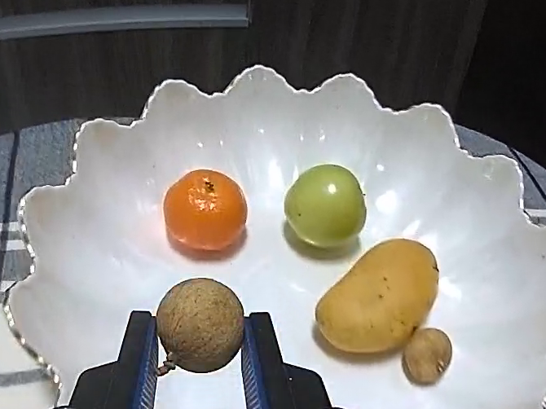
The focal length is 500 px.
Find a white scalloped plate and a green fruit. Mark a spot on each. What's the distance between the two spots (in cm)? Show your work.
White scalloped plate: at (103, 255), depth ~ 26.7 cm
Green fruit: at (324, 203), depth ~ 27.1 cm
Gap in the image plane ~ 12.4 cm
Depth gap = 27.1 - 26.7 = 0.4 cm
Total distance = sqrt(gap in the image plane**2 + depth gap**2) = sqrt(12.4**2 + 0.4**2) = 12.4 cm
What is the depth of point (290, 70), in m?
0.804
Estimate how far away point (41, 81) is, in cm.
76.1
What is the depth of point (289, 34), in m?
0.757
